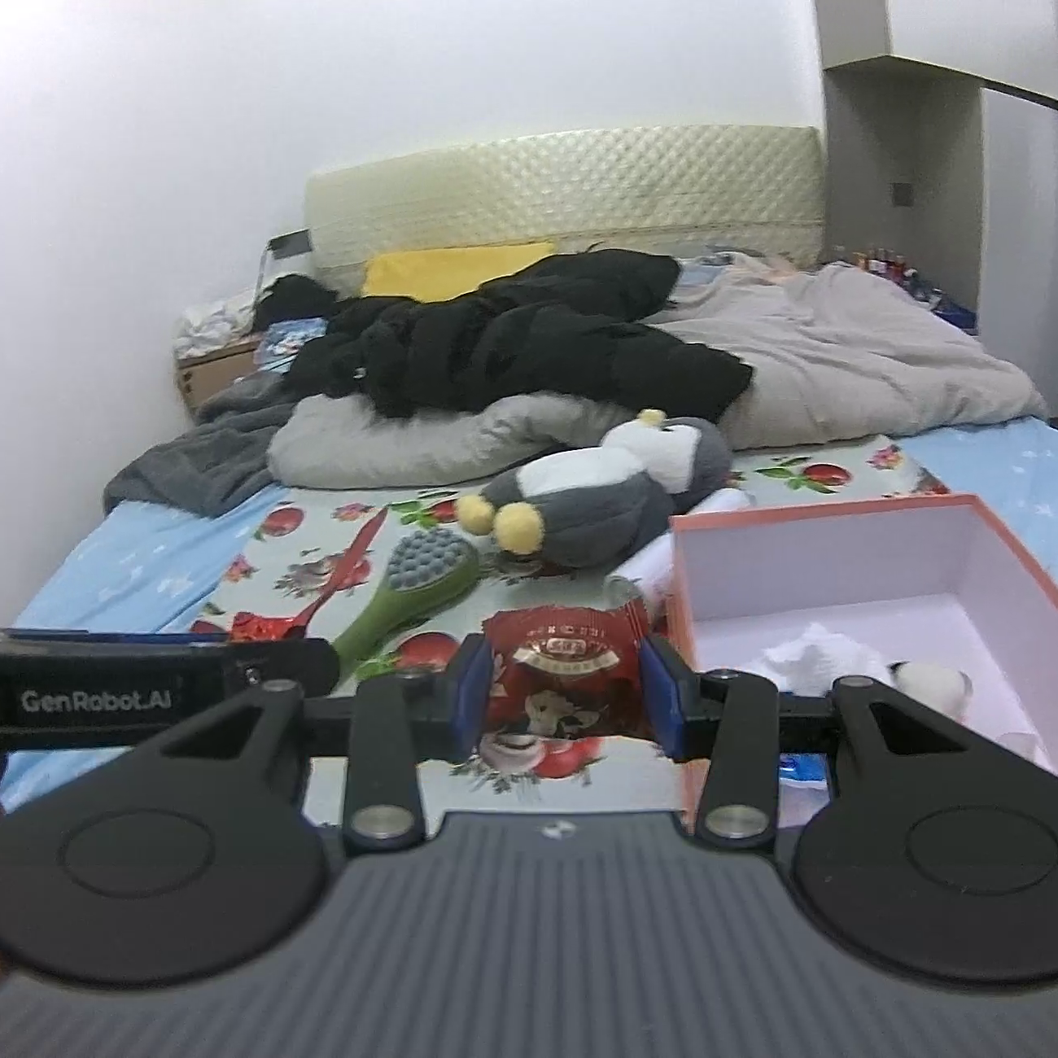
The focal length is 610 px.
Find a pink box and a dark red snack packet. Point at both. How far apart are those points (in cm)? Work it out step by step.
Pink box: pixel (924, 578), depth ≈ 51.6 cm
Dark red snack packet: pixel (562, 662), depth ≈ 14.5 cm
Gap in the image plane ≈ 36.1 cm
Depth gap = 51.6 − 14.5 = 37.1 cm
Total distance = √(gap in the image plane² + depth gap²) = √(36.1² + 37.1²) = 51.8 cm
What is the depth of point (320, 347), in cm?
111.8
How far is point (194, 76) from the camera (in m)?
1.435
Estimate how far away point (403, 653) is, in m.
0.568
